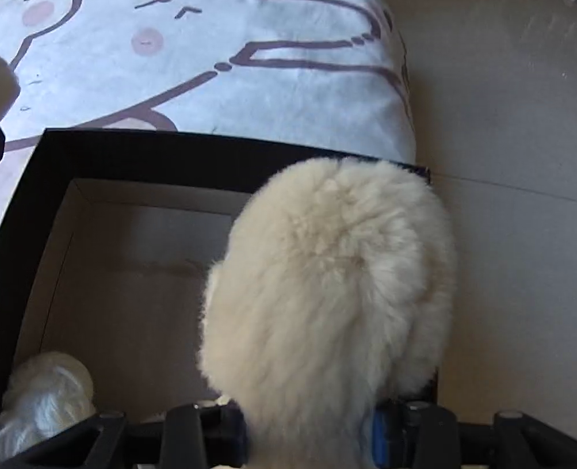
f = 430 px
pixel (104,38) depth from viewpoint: 343 mm
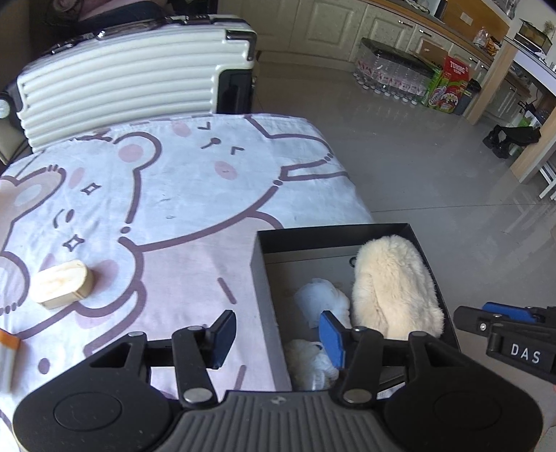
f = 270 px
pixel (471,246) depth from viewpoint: 687 mm
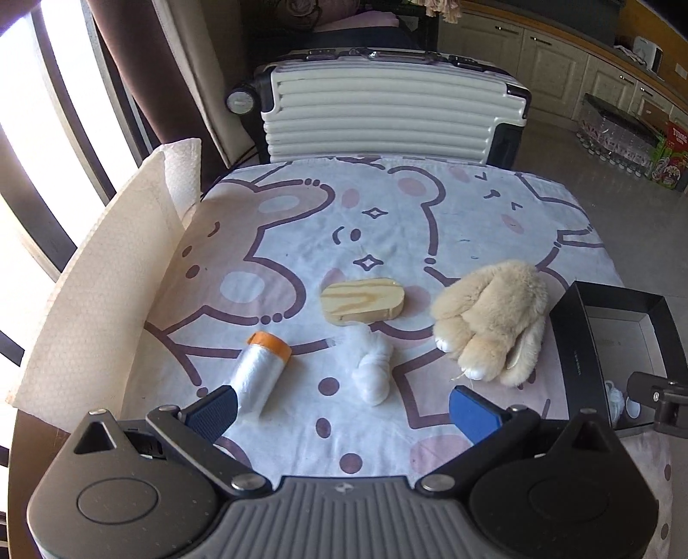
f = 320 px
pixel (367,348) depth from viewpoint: 313 mm
